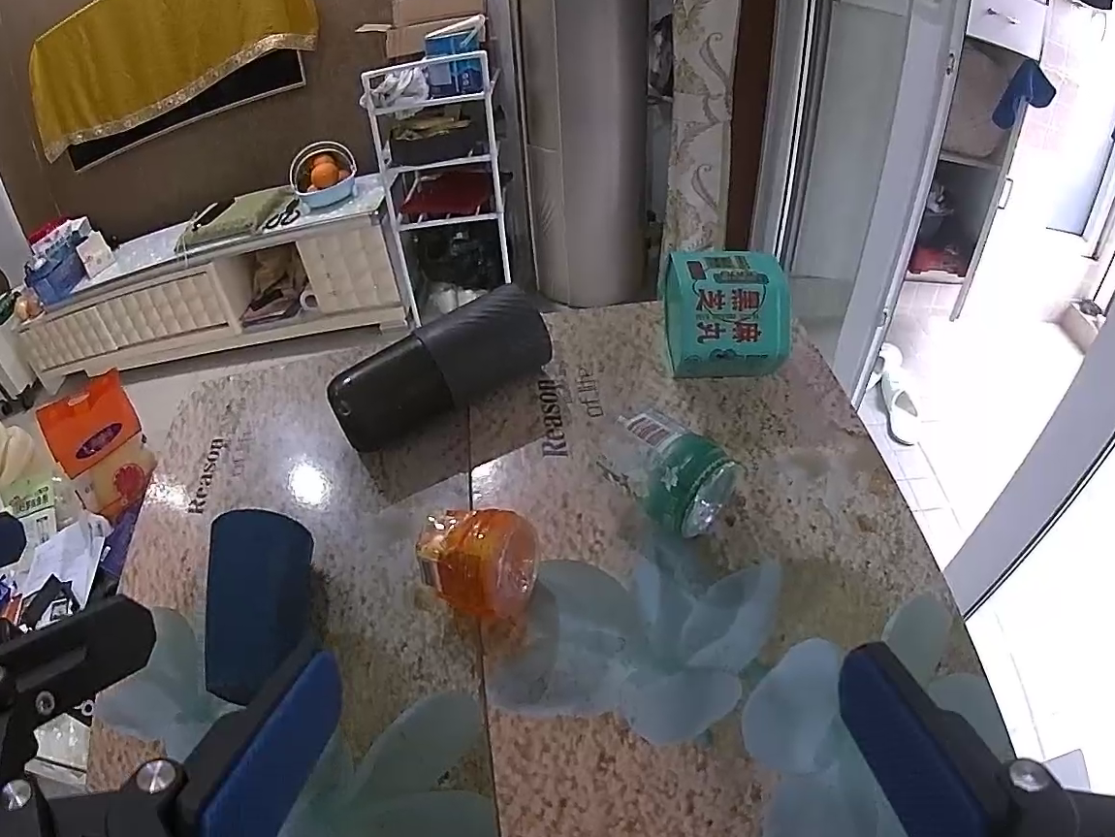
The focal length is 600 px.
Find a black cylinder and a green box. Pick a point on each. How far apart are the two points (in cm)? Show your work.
Black cylinder: at (471, 350), depth ~ 44.6 cm
Green box: at (724, 303), depth ~ 43.7 cm
Difference across the image ~ 19.8 cm
Depth difference = 44.6 - 43.7 = 0.9 cm
Distance = sqrt(difference across the image**2 + depth difference**2) = sqrt(19.8**2 + 0.9**2) = 19.8 cm
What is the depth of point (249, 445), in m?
0.478
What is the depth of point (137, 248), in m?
1.557
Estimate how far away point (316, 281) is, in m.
1.620
